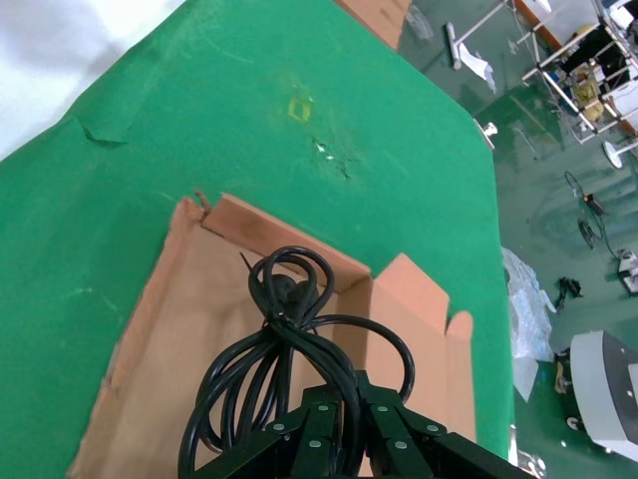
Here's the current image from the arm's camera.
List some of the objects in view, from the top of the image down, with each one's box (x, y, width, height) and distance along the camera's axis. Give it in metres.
1. white paper sheet: [0, 0, 183, 161], 0.368 m
2. clear plastic bag: [406, 4, 28, 36], 2.832 m
3. white paper sheet: [459, 43, 37, 50], 3.148 m
4. open cardboard box: [68, 195, 407, 284], 0.349 m
5. white paper sheet: [512, 357, 27, 45], 1.860 m

